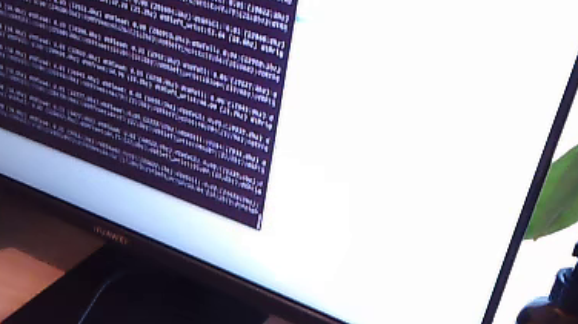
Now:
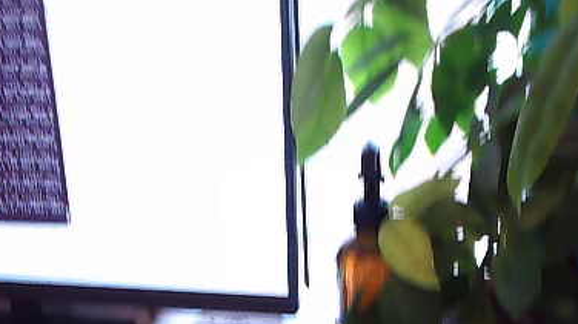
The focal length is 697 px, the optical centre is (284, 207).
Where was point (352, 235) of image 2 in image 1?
[544, 300]
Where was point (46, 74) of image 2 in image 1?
[277, 80]
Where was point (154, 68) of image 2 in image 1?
[393, 111]
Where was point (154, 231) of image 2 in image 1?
[341, 265]
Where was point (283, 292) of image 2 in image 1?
out of view
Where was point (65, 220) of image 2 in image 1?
[255, 225]
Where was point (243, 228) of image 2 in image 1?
[436, 296]
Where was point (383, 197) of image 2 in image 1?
out of view
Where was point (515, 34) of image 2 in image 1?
out of view
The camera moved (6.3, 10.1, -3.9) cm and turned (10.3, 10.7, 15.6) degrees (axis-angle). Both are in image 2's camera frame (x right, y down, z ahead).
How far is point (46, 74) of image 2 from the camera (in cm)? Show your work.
In image 1: (277, 80)
Lens distortion: small
Corrected for the turn = (277, 80) rotated by (-10.3, -10.7, -15.6) degrees = (130, 228)
Shift in y = 228 - 74 = 154 px
Pixels from centre = 228 - 207 = 21 px
Depth = (focal length × move down - pixels from centre × move ahead) / shift = (697 × 10.1 - 21 × (-3.9)) / 154 = (7039.7 - (-81.9)) / 154 = 7121.6 / 154 = 46.2 cm
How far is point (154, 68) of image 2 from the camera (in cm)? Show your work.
In image 1: (393, 111)
Lens distortion: small
Corrected for the turn = (393, 111) rotated by (-10.3, -10.7, -15.6) degrees = (250, 228)
Shift in y = 228 - 68 = 160 px
Pixels from centre = 228 - 207 = 21 px
Depth = (focal length × move down - pixels from centre × move ahead) / shift = (697 × 10.1 - 21 × (-3.9)) / 160 = (7039.7 - (-81.9)) / 160 = 7121.6 / 160 = 44.5 cm
